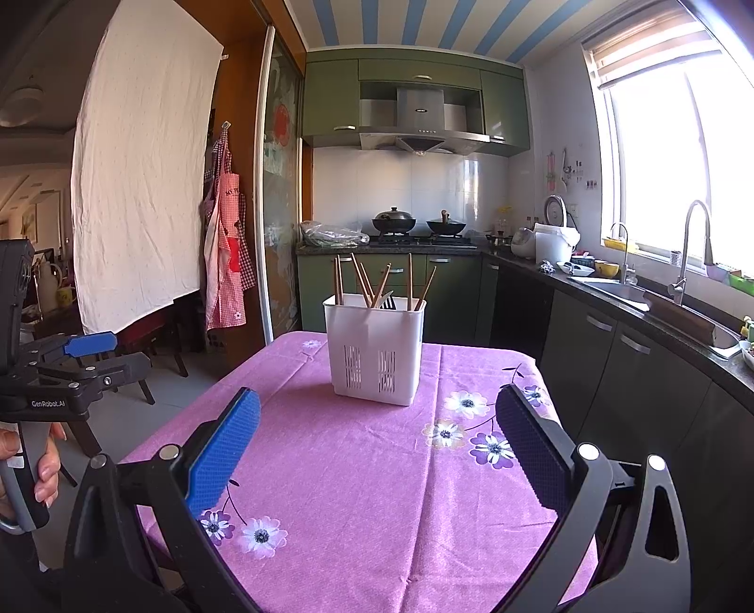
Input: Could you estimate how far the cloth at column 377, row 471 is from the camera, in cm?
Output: Around 31.0 cm.
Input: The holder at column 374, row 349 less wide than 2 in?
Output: no
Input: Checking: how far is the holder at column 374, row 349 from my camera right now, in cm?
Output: Looks like 41.4 cm.
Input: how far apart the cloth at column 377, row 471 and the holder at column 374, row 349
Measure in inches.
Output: Around 6.8 in.
